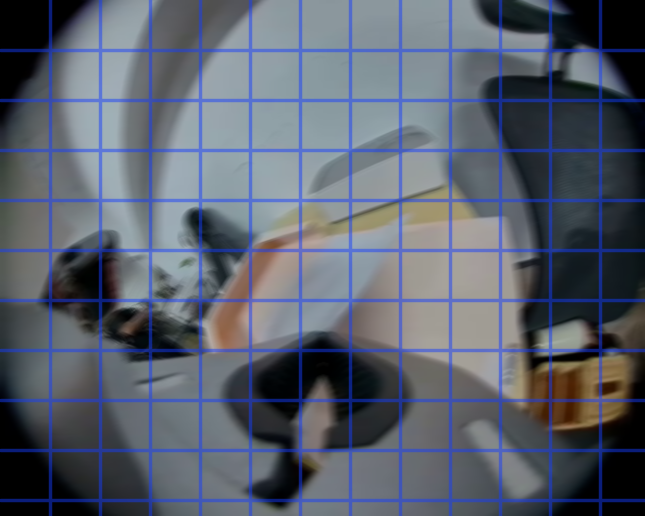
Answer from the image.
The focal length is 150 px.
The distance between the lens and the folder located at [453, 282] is 149 mm.
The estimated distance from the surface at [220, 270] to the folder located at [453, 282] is 889 mm.
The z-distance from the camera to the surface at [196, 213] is 691 mm.
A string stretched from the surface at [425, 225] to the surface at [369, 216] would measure 120 mm.
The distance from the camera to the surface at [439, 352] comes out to 120 mm.
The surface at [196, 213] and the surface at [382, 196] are 940 mm apart.
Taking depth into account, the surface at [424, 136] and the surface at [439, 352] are 335 mm apart.
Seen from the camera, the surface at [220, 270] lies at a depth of 703 mm.
